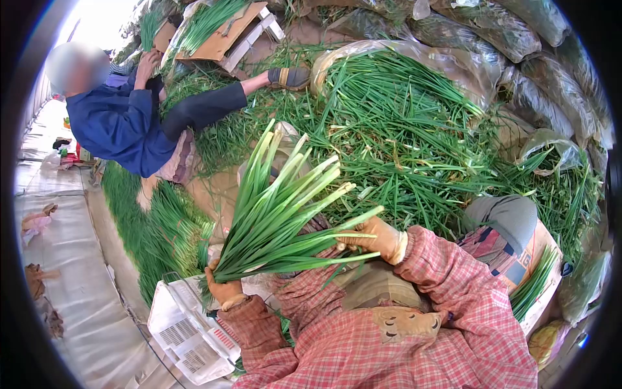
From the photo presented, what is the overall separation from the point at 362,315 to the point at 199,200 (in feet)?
3.139

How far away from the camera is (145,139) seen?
0.559 m

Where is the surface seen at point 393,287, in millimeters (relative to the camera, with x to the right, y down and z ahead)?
(123, 151, 284)

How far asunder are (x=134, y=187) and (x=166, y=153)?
0.840 m

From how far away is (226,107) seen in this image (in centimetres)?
66.0

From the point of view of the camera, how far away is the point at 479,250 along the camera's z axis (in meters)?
0.286

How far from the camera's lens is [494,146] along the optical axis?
0.588 m

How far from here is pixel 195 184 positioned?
2.993 feet

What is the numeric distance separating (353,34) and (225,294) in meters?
1.091

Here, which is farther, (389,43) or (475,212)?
(389,43)

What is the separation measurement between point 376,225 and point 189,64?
116.1 centimetres

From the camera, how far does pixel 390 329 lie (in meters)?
0.192

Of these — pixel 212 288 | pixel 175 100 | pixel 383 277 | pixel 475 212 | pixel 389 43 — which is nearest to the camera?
pixel 383 277

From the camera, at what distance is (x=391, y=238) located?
27.6 centimetres

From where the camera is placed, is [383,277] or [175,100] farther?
[175,100]

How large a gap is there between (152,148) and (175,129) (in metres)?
0.147

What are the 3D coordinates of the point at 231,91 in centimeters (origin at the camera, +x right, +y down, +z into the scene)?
(-32.2, -38.6, 62.2)

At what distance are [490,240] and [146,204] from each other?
1.713m

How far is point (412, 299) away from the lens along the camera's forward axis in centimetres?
27.2

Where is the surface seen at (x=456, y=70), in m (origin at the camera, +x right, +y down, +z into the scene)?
(0.615, -0.554, 0.589)

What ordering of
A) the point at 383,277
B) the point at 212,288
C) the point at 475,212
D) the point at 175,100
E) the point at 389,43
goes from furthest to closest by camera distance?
the point at 175,100
the point at 389,43
the point at 475,212
the point at 212,288
the point at 383,277

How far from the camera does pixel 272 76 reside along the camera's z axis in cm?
70.6

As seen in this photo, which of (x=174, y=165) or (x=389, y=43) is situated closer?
(x=389, y=43)
